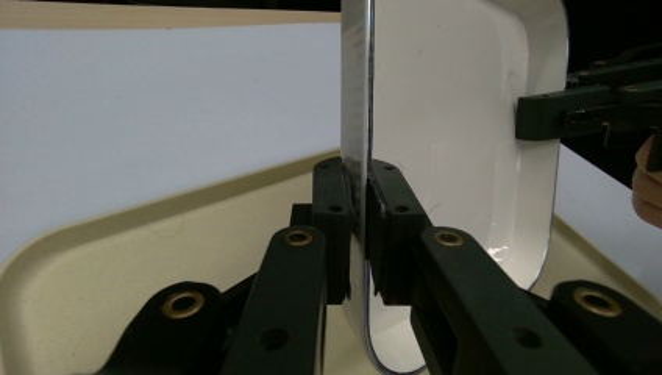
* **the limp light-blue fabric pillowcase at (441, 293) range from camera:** No limp light-blue fabric pillowcase in view
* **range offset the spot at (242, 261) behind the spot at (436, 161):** 43 mm
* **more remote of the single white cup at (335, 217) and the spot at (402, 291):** No single white cup in this image
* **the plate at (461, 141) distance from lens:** 165 mm
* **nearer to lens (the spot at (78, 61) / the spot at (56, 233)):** The spot at (56, 233)
